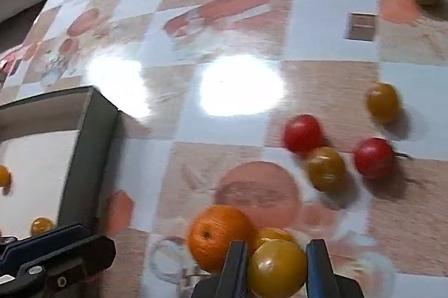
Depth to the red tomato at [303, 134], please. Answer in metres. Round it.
0.18 metres

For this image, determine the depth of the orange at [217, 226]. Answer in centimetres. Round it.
17 centimetres

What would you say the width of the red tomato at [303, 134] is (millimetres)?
22 millimetres

